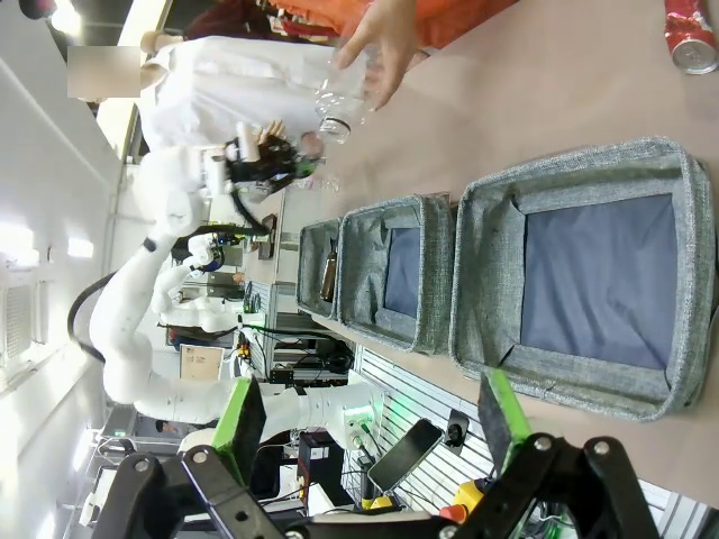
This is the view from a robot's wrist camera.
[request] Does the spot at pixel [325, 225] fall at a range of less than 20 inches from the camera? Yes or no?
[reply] No
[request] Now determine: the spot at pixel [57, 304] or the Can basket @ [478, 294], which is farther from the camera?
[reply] The spot at pixel [57, 304], it's more distant.
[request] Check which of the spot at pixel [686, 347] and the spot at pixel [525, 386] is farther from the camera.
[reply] That would be the spot at pixel [525, 386].
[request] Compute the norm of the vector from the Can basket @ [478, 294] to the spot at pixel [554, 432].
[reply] Estimated: 7.7 inches.
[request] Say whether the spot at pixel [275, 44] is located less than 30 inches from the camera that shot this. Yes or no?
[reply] No
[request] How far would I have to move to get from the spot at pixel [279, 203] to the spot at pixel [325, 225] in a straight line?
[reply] About 62.2 inches, straight-line.
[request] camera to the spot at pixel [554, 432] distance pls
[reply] Its depth is about 15.9 inches.
